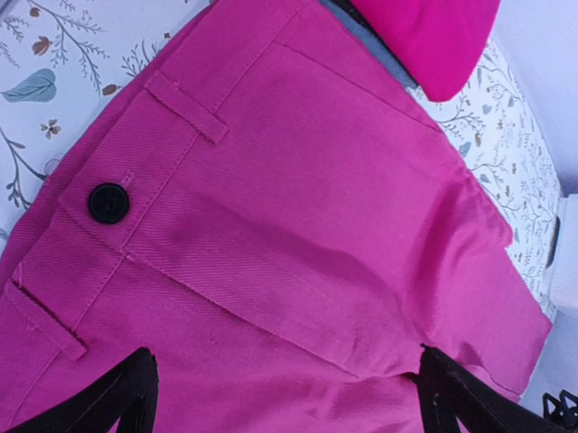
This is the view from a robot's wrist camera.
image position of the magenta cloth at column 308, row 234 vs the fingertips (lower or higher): higher
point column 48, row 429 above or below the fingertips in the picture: below
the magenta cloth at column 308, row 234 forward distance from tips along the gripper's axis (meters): 0.10
